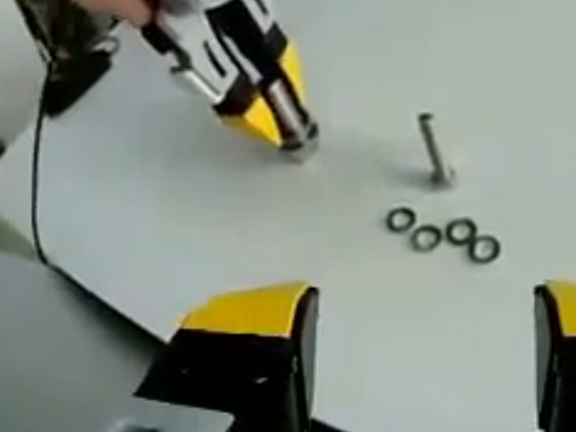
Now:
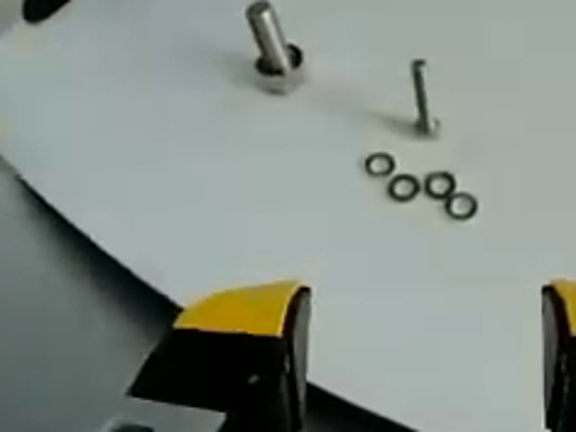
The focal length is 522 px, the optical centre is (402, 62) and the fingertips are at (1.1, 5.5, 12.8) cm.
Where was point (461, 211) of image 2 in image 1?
[485, 254]
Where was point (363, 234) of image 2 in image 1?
[390, 287]
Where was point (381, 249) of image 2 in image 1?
[408, 299]
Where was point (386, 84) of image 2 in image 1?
[399, 140]
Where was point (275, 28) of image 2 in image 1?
[288, 96]
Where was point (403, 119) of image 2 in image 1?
[419, 172]
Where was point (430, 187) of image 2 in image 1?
[451, 235]
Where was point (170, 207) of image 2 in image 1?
[203, 281]
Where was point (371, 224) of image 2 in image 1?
[397, 277]
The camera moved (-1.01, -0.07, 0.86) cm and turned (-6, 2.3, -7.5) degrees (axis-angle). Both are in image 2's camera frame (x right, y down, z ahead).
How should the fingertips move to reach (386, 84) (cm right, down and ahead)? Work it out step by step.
Match in image 1: (399, 140)
Lens distortion: small
Without the rotation = (399, 140) rotated by (6, -2.3, 7.5) degrees = (372, 83)
Disparity in x = 372 − 386 = -14 px
Pixels from centre = 372 − 402 = -30 px
Depth = (focal length × move right − pixels from centre × move ahead) ÷ disparity = (522 × (-1.01) − (-30) × 0.86) ÷ (-14) = (-527.22 − (-25.8)) ÷ (-14) = -501.42 ÷ (-14) = 35.8 cm
Right of the camera = (x − centre x) × depth ÷ focal length = (386 − 402) × 35.8 ÷ 522 = -1.1 cm
Down from the camera = (y − centre y) × depth ÷ focal length = (84 − 62) × 35.8 ÷ 522 = 1.5 cm
Offset = (right, down, depth) − fingertips = (-1.1, 1.5, 35.8) − (1.1, 5.5, 12.8) = (-2.2, -4.0, 23.0) cm
Would the fingertips close on that exact spot? no
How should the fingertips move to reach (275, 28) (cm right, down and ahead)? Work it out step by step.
Match in image 1: (288, 96)
Lens distortion: small
Without the rotation = (288, 96) rotated by (6, -2.3, 7.5) degrees = (266, 25)
Disparity in x = 266 − 275 = -9 px, too small to triangulate
Estimated depth ≈ 34.3 cm
Right of the camera ≈ -8.5 cm
Down from the camera ≈ -2.3 cm
Offset = (right, down, depth) − fingertips = (-8.5, -2.3, 34.3) − (1.1, 5.5, 12.8) = (-9.6, -7.8, 21.5) cm
Would the fingertips close on that exact spot? no
